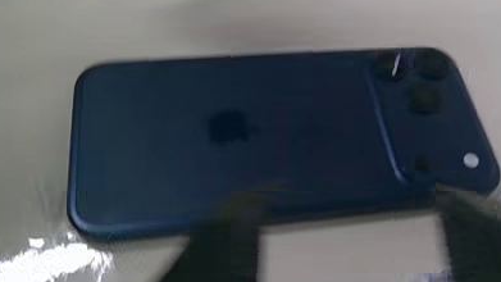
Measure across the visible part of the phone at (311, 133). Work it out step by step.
Actual size ≈ 15.7 cm
Edges: (71, 154), (478, 120)
Apparent size = √((478 - 71)² + (154 - 120)²) = 408 px
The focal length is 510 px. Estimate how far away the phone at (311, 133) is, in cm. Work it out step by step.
Distance = focal length · actual size / apparent size = 510 · 15.7 / 408 = 19.6 cm
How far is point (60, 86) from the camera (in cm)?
20.8
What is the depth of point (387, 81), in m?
0.21
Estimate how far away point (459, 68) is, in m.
0.23
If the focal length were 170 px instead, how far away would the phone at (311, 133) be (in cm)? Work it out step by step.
Distance = focal length · actual size / apparent size = 170 · 15.7 / 408 = 6.5 cm
